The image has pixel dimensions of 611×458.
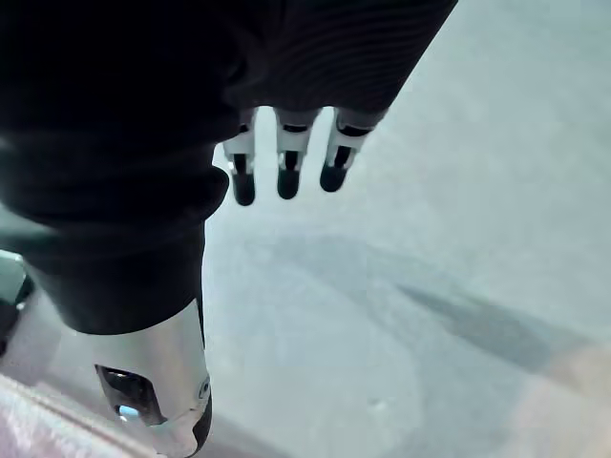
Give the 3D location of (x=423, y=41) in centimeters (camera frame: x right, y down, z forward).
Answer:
(2.8, -4.4, 6.5)

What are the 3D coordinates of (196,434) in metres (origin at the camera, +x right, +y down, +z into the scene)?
(-0.033, 0.064, 0.094)

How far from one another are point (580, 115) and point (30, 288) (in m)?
0.47

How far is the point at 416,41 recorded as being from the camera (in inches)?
2.49

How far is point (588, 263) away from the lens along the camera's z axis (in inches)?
8.42

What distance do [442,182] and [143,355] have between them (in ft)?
0.77

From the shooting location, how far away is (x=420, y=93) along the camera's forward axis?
0.844ft

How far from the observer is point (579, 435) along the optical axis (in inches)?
6.95

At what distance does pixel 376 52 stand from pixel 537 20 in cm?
38.2

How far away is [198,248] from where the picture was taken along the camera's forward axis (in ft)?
0.22

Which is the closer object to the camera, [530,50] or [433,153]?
[433,153]

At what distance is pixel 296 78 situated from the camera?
0.212 feet

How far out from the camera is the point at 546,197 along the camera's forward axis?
0.754 ft

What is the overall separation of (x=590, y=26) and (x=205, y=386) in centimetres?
49.4

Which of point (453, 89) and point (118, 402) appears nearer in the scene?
point (118, 402)

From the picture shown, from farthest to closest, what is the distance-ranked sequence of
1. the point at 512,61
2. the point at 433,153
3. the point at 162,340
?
the point at 512,61 → the point at 433,153 → the point at 162,340

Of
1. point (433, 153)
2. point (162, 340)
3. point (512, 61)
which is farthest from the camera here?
point (512, 61)

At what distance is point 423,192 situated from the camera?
226mm

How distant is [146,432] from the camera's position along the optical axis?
0.269 feet

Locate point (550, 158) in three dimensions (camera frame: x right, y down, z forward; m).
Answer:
(0.213, -0.067, 0.242)

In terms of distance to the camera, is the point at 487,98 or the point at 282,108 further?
the point at 487,98

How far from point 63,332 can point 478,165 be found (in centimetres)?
32.4

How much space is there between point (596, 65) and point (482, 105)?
5.94 inches
